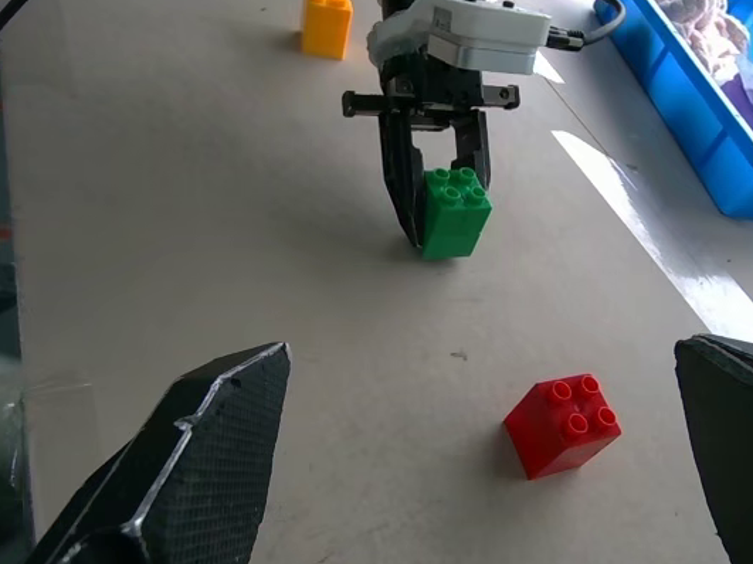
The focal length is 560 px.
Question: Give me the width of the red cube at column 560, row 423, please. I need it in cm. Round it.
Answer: 4 cm wide.

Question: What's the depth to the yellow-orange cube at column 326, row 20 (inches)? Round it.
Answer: The camera is 14 in from the yellow-orange cube at column 326, row 20.

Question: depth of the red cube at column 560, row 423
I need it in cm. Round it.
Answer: It's roughly 23 cm from the lens.

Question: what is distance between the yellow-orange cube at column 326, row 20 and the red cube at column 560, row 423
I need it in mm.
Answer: Around 295 mm.

